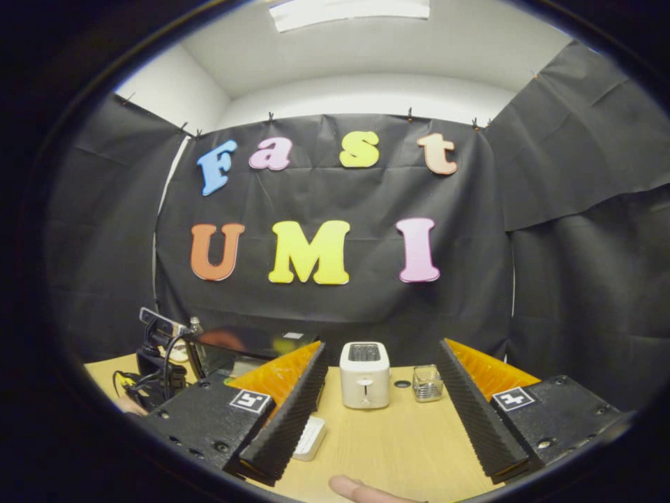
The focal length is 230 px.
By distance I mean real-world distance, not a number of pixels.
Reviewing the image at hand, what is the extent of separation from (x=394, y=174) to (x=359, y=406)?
1063 millimetres

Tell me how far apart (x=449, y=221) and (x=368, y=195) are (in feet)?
1.31

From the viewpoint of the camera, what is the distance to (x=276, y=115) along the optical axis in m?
1.16

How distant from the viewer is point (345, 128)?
1.10m

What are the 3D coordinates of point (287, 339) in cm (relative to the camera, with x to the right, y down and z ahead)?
(-15.0, 29.3, 61.7)

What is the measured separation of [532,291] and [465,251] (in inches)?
14.72

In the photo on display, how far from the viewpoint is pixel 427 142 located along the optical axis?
3.280 feet

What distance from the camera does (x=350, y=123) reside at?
3.604ft

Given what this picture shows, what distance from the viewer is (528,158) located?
619 mm

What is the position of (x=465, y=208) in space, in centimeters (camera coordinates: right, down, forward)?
(60.0, -23.5, 90.3)

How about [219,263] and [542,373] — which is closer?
[542,373]

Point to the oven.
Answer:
(231, 353)

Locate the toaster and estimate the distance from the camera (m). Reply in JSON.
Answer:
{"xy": [365, 374], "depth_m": 0.445}

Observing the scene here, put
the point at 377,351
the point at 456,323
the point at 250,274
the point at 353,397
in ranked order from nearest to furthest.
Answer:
the point at 353,397
the point at 377,351
the point at 456,323
the point at 250,274

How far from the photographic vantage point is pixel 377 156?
103.5 centimetres

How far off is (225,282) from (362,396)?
31.54 inches

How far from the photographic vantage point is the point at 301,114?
117.7 cm

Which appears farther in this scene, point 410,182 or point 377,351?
point 410,182

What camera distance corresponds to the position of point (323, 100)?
1213 millimetres
